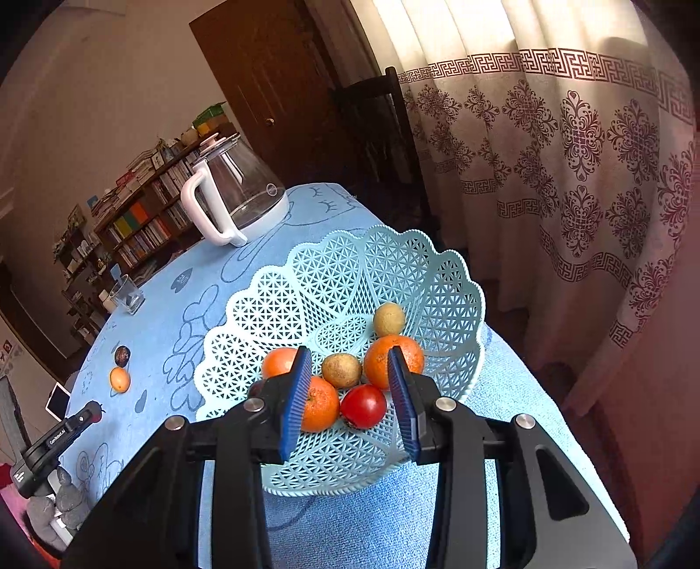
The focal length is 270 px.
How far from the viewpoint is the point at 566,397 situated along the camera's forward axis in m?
0.516

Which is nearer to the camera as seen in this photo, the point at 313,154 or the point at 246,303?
the point at 246,303

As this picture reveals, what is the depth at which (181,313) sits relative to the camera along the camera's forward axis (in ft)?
1.215

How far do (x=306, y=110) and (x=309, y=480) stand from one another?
2038 mm

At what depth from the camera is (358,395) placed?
0.154 meters

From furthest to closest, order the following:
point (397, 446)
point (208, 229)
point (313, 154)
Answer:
point (313, 154) > point (208, 229) > point (397, 446)

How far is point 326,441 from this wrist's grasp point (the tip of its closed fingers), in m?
0.072

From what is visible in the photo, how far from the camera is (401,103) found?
2.882 ft

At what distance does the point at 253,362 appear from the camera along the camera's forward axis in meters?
0.220

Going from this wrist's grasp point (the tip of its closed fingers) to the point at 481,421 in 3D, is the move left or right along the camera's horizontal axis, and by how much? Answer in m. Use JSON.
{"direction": "right", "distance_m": 0.042}

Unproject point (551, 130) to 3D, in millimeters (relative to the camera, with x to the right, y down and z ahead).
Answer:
(364, -279, 315)

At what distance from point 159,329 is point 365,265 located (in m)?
0.370

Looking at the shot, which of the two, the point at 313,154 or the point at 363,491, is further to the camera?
the point at 313,154

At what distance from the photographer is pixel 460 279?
16.3cm

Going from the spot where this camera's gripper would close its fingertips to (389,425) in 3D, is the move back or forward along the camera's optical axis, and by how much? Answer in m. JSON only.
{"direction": "forward", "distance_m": 0.021}

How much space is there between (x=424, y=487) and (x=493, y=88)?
68.7 centimetres

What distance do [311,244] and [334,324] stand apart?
0.255ft

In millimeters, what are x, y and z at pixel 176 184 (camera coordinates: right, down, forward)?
(-1294, -767, 1626)

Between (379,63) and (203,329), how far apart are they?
1229mm

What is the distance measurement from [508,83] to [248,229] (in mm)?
641

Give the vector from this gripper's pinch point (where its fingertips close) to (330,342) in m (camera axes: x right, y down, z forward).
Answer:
(-0.016, 0.011, 0.096)

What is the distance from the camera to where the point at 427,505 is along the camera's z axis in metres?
0.104

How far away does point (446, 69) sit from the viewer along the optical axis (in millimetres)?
524

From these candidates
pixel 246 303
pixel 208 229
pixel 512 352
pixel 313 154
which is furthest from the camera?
pixel 313 154

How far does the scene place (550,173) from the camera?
377 millimetres

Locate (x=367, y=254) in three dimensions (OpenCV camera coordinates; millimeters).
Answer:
(18, -28, 239)
